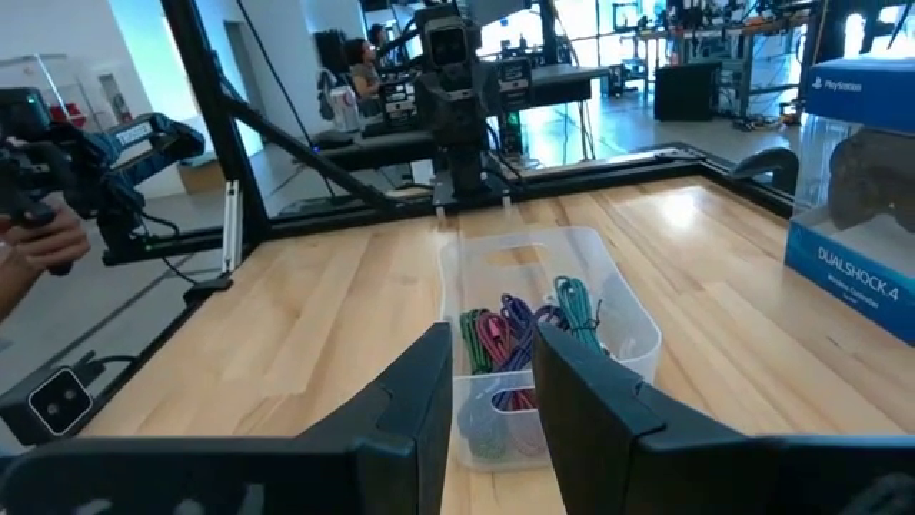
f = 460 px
- Along the gripper's pointing direction, how far is the fingertip plane from the blue box at pixel [858, 215], in centimetres?
- approx. 26.4 centimetres
- Whether the blue box at pixel [858, 215] is to the gripper's right. (yes/no)
- yes
